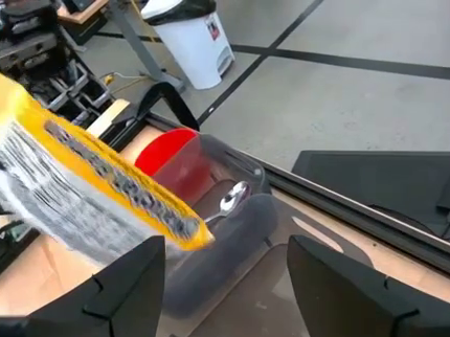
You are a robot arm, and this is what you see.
If someone named the wrong side of the yellow food packet near 76,192 for the spoon near 237,192 from the camera's view, which side would the error say: left or right?
Answer:
left
If the camera faces along -z, as in OpenGL, which would have the larger z coordinate, the yellow food packet near 76,192 or the spoon near 237,192?
Answer:
the yellow food packet
Of the yellow food packet near 76,192 and the spoon near 237,192, how many sit further right in the photo than the spoon near 237,192: none or one?
Answer:
none
